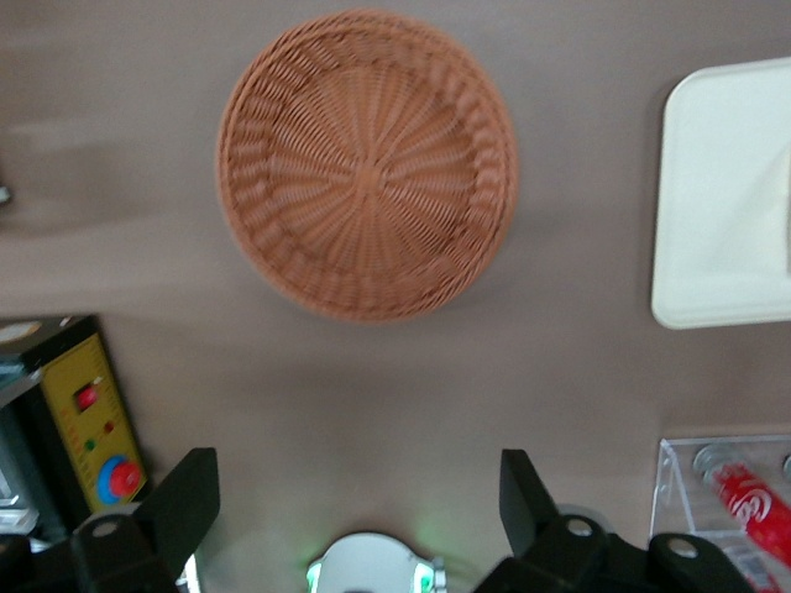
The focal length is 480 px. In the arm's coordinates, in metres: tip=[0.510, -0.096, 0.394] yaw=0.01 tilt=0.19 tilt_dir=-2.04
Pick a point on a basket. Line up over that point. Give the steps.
Basket: at (367, 163)
Where the gripper would land: (416, 237)
Error right in the image ≈ -0.050 m
Error up in the image ≈ 0.077 m
Image right, in the arm's axes = (cos(yaw), sin(yaw)) = (cos(0.01), sin(0.01)) = (1.000, 0.010)
Image up, in the arm's axes = (-sin(yaw), cos(yaw)) = (-0.010, 1.000)
Move = error right × image right + error up × image up = -0.050 × (1.000, 0.010) + 0.077 × (-0.010, 1.000) = (-0.051, 0.076) m
Target = tip + move = (0.510, -0.096) + (-0.051, 0.076) = (0.459, -0.020) m
Distance to move = √((-0.051)² + 0.076²) = 0.092 m
Lined up already (within 0.02 m)? 0.092 ≥ 0.02, so no
